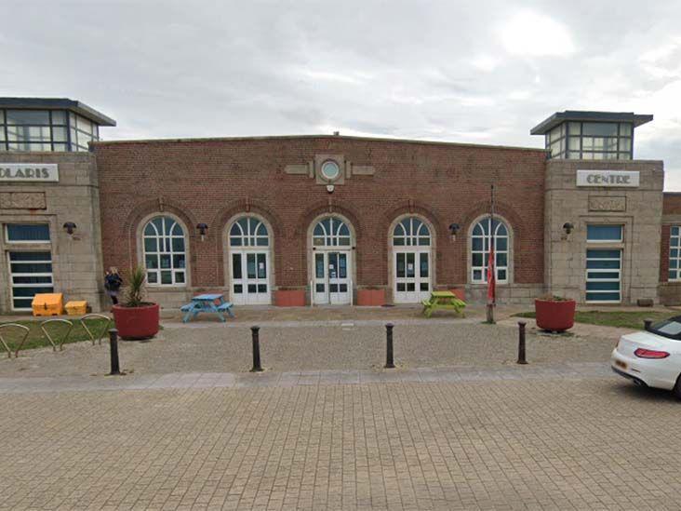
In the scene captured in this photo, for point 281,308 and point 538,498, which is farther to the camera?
point 281,308

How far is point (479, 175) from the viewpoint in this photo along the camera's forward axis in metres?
17.3

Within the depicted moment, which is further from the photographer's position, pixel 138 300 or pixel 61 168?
pixel 61 168

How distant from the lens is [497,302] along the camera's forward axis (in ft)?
57.3

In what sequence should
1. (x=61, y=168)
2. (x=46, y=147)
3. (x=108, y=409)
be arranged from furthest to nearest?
(x=46, y=147) > (x=61, y=168) > (x=108, y=409)

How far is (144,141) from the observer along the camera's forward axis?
1592cm

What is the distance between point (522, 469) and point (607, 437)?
5.20ft

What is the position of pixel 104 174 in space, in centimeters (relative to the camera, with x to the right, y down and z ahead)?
(-912, -313, 1591)

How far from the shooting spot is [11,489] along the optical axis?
4.12m

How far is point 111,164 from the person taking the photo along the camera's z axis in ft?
52.1

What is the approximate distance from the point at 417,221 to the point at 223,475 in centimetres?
1406

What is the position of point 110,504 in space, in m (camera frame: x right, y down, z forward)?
(-2.18, 2.35, 3.89)

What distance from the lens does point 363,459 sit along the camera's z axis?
4.80m

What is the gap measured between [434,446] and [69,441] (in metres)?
4.56

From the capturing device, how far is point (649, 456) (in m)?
4.88

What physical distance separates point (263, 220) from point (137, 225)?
4.93 m

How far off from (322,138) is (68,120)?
1194 cm

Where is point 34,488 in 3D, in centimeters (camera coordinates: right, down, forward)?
(-310, 236, 414)

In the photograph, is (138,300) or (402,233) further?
(402,233)

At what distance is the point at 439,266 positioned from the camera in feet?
56.9

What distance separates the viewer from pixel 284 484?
4281 mm

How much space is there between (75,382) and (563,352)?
10032 mm

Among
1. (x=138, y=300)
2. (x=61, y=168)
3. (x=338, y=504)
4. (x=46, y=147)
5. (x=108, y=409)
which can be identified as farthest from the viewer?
(x=46, y=147)
